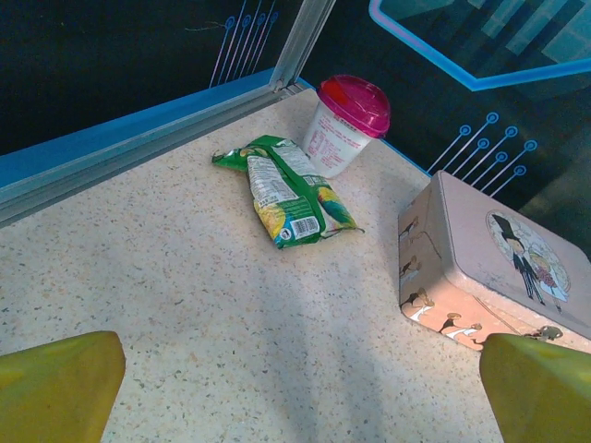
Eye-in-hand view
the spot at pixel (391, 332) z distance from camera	358 mm
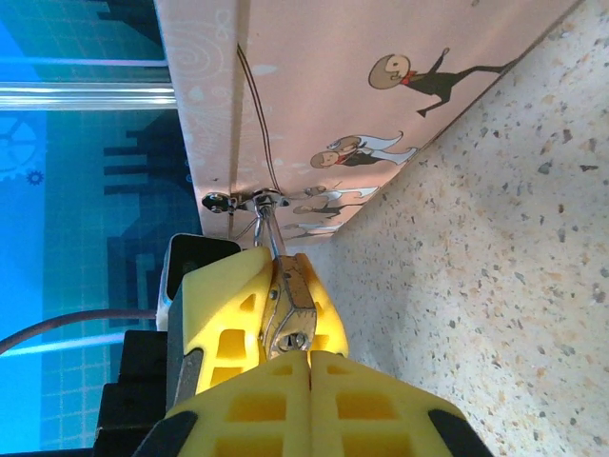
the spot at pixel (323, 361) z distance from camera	83 mm
